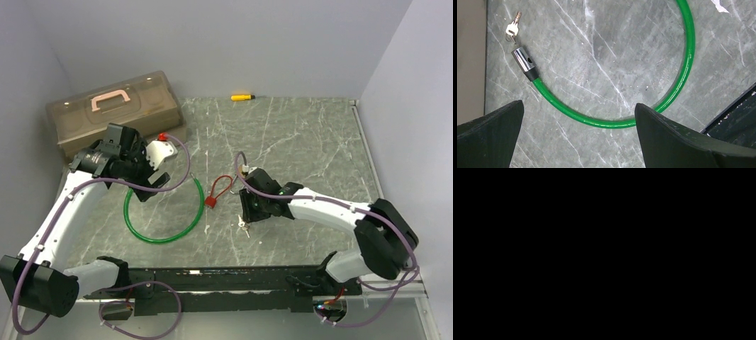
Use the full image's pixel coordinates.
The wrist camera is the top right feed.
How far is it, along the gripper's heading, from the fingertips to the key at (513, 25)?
19.6 cm
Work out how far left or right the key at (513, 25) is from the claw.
11.8 cm left
